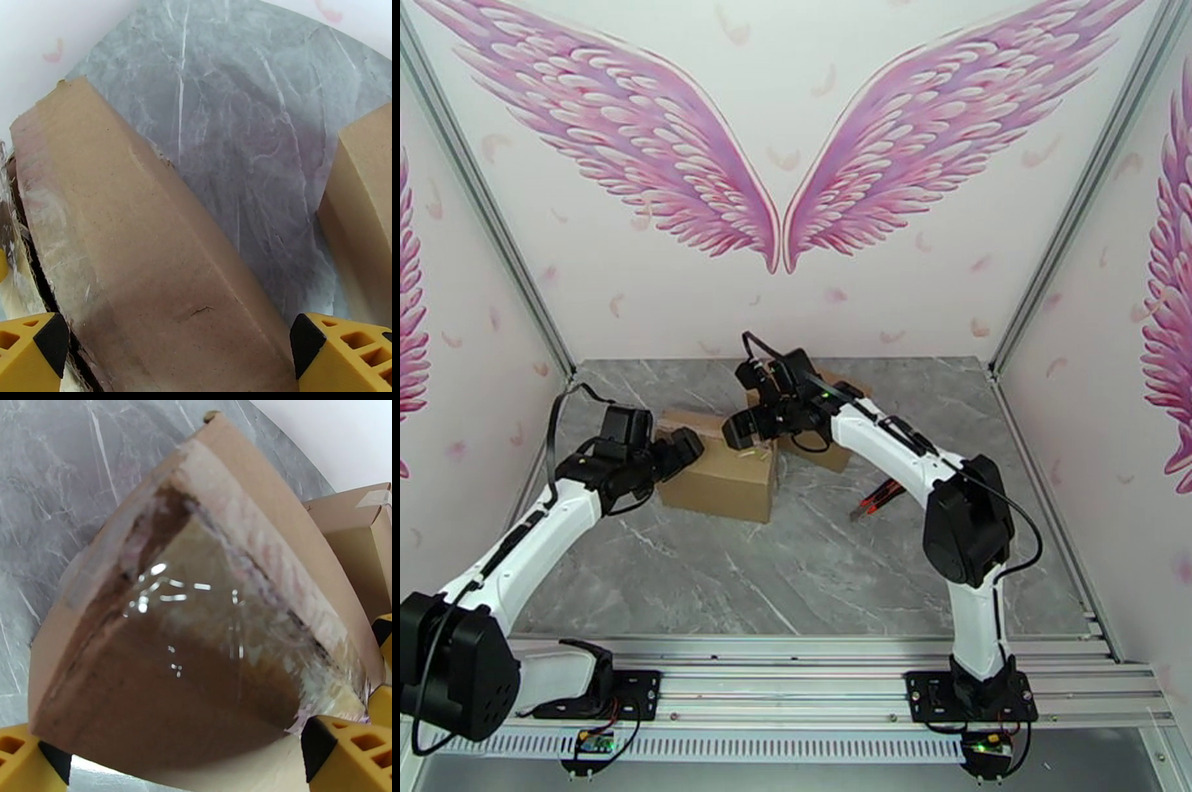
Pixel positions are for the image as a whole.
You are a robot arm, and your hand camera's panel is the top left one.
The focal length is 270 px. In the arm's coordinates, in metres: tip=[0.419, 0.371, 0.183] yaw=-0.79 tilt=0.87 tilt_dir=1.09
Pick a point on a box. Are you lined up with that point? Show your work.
Box: pixel (158, 270)
Spot straight below the gripper: (191, 328)
Error right in the picture ≈ -0.014 m
Error up in the picture ≈ 0.023 m
Picture right, in the arm's axes = (cos(yaw), sin(yaw)) = (cos(-0.79), sin(-0.79)) = (0.704, -0.710)
Picture up, in the arm's axes = (-sin(yaw), cos(yaw)) = (0.710, 0.704)
Move = error right × picture right + error up × picture up = -0.014 × (0.704, -0.710) + 0.023 × (0.710, 0.704) = (0.006, 0.026) m
Goal = tip + move = (0.419, 0.371) + (0.006, 0.026) = (0.425, 0.397) m
Distance to move = √(0.006² + 0.026²) = 0.027 m
Lined up (within 0.02 m)? 0.027 ≥ 0.02, so no
